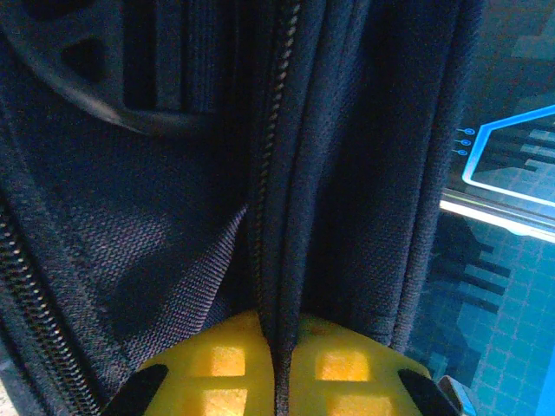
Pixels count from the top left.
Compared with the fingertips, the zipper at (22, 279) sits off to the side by 5 centimeters to the left.
